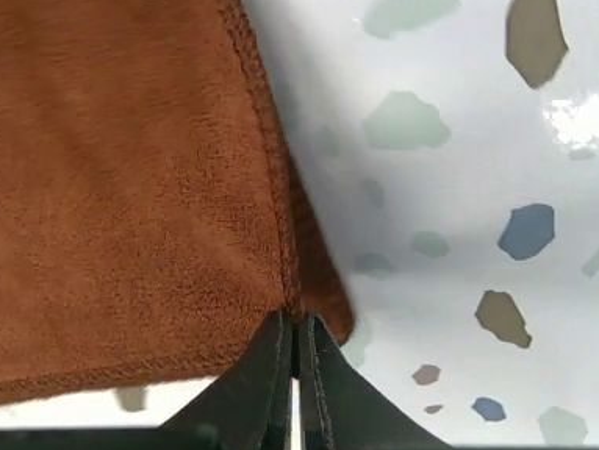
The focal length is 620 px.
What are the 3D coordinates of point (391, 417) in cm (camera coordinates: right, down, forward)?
(1.3, 2.7, 8.3)

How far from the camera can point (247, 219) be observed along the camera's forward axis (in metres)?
0.16

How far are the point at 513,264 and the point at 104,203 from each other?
10.9 cm

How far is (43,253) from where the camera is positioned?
17.9 cm

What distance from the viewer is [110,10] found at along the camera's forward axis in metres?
0.15

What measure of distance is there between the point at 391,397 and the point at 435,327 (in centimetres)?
2.9

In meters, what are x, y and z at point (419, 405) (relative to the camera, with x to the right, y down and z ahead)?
(0.036, 0.054, 0.180)

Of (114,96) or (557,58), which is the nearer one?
(557,58)

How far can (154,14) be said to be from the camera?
147 mm

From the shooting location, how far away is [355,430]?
0.253 feet

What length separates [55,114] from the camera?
16.2 cm

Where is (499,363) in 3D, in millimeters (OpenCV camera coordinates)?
(55, 38, 167)

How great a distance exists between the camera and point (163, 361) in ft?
0.59

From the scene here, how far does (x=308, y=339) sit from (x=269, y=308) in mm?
43

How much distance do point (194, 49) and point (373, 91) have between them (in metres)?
0.04

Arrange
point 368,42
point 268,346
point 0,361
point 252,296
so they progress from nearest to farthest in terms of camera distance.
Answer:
point 268,346
point 368,42
point 252,296
point 0,361

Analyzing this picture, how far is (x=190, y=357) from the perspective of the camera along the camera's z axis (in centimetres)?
17.6

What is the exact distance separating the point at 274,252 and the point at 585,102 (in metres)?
0.08

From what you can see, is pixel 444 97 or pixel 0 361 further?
pixel 0 361

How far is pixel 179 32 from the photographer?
0.15m

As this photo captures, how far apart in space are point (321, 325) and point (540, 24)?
0.08 meters

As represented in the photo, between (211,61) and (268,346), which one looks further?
(211,61)

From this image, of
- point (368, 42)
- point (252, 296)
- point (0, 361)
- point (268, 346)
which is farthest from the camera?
point (0, 361)
